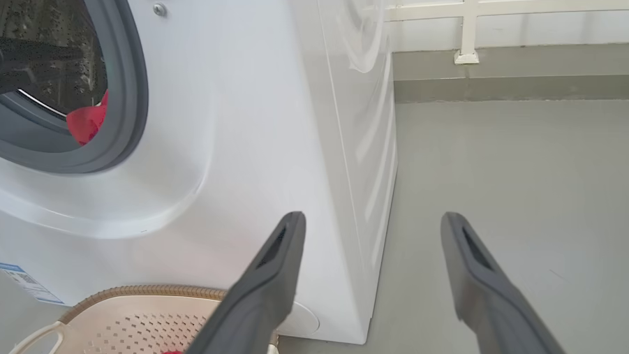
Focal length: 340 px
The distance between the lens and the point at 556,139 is 0.77 metres.
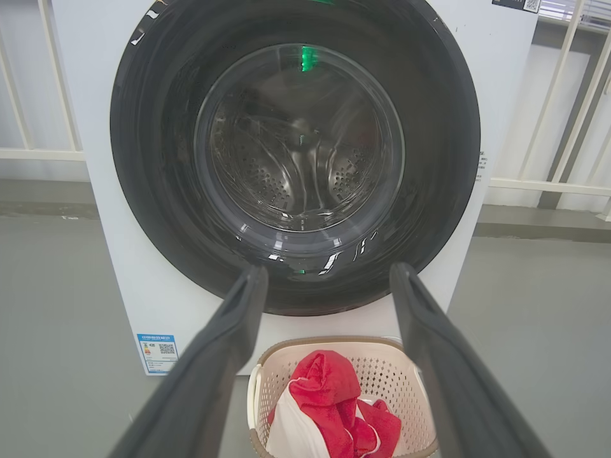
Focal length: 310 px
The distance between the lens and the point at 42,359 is 0.70 metres.
